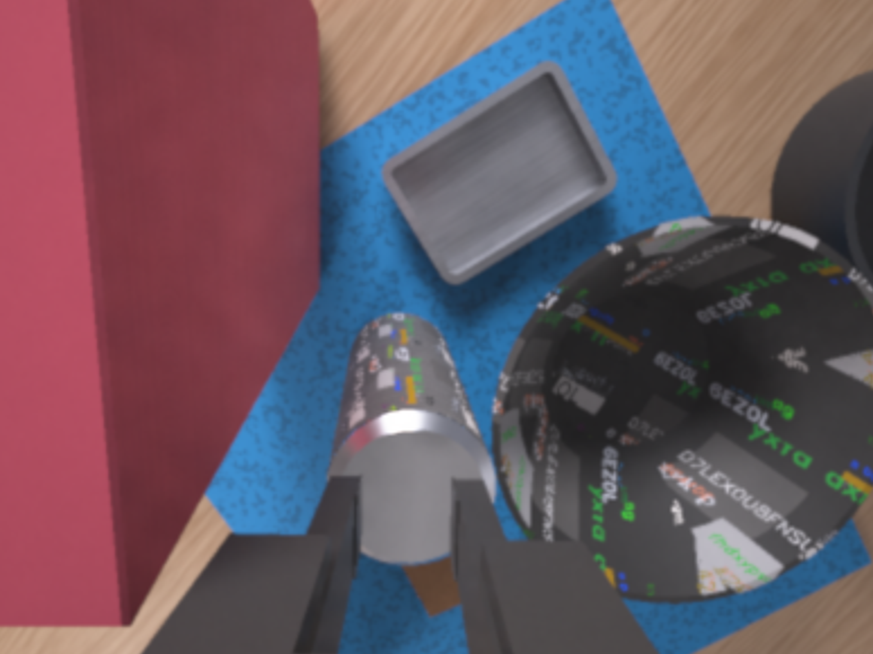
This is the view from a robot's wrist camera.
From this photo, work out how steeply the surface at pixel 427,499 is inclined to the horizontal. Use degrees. 0
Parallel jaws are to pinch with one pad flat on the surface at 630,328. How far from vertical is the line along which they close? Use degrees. 0
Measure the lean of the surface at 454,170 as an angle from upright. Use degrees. 90
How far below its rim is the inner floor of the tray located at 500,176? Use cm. 1
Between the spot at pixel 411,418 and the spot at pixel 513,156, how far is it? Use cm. 16
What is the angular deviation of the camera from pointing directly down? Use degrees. 16
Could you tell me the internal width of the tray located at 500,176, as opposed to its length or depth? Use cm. 6
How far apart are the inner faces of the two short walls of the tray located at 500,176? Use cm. 9
